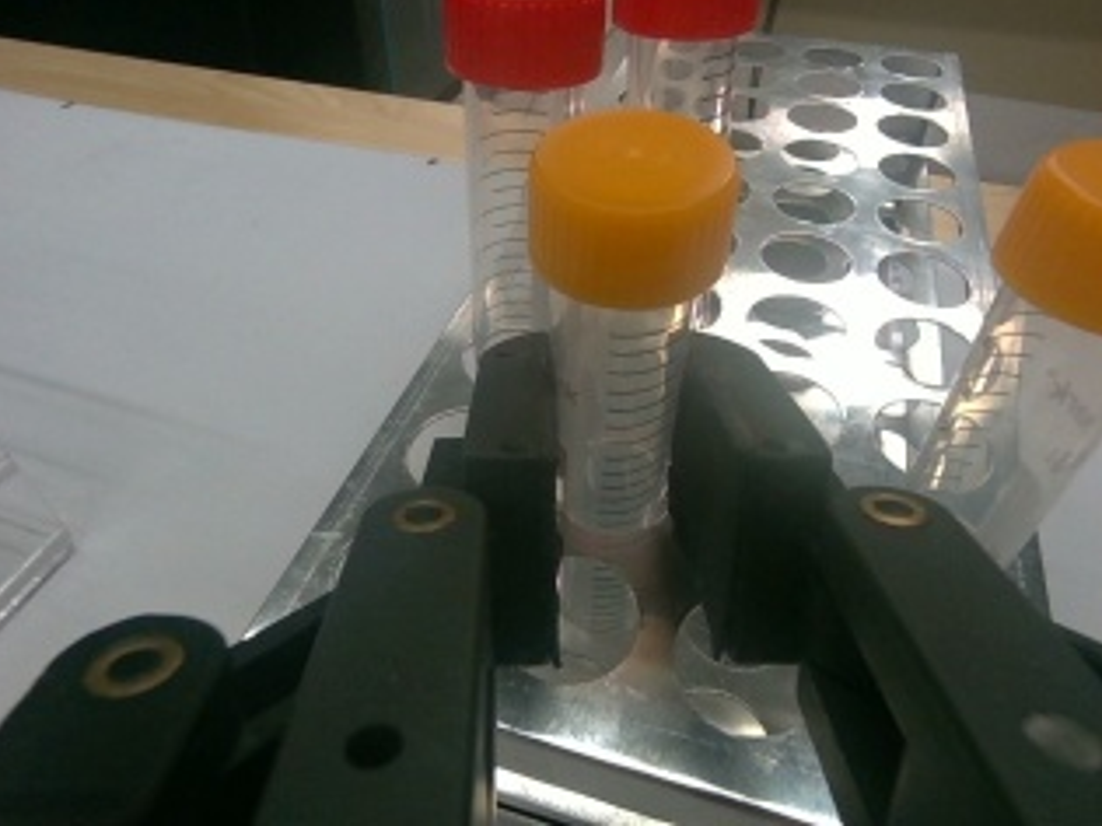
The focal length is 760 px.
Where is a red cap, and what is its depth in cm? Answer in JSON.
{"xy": [526, 29], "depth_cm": 9.2}
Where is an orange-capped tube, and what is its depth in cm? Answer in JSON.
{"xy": [634, 180], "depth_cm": 6.4}
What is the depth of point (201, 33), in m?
1.205
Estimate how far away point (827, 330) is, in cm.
14.2
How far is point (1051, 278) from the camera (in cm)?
7.1
